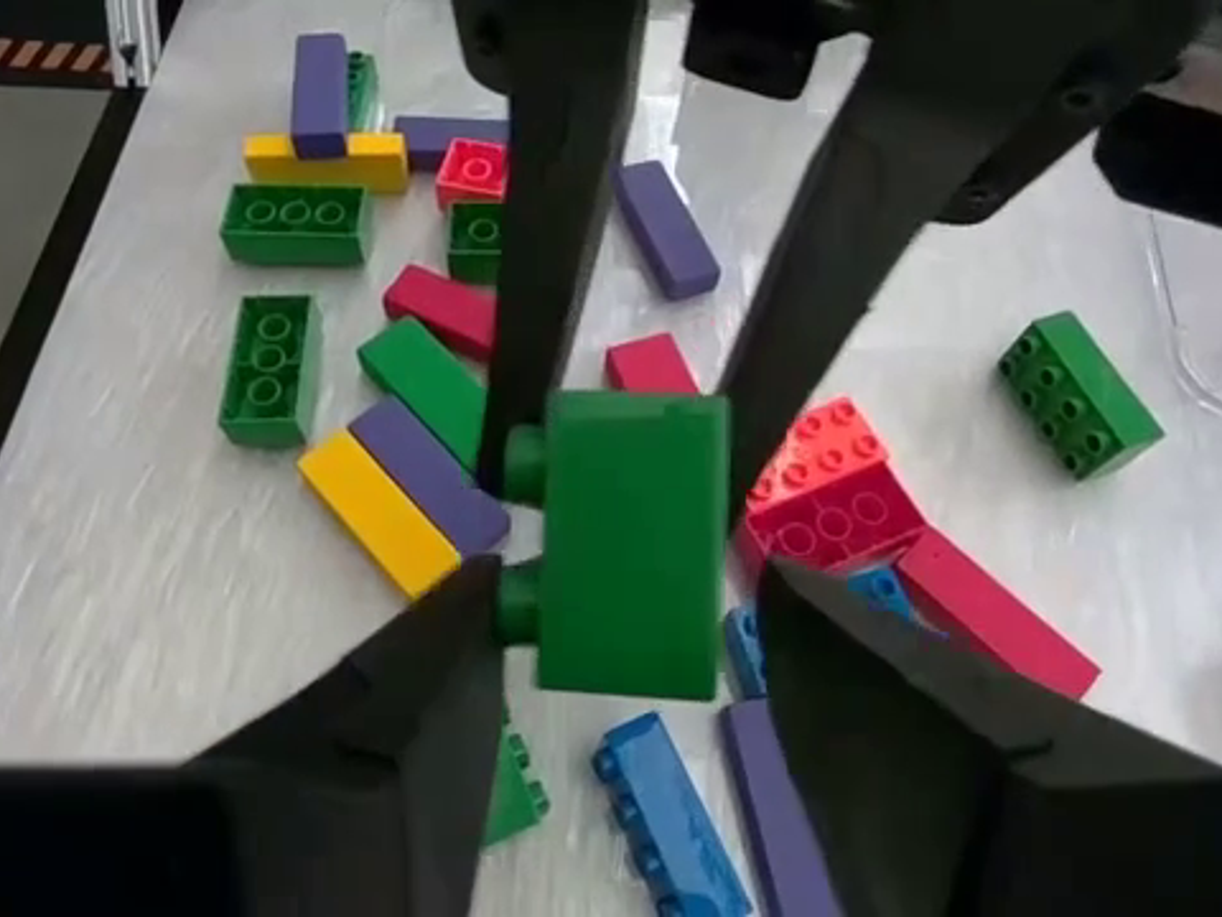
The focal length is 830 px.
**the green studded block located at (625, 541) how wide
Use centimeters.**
2 cm

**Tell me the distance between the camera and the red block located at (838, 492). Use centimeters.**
32 cm

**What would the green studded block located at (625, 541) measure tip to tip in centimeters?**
3 cm

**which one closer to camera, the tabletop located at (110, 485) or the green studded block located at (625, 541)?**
the green studded block

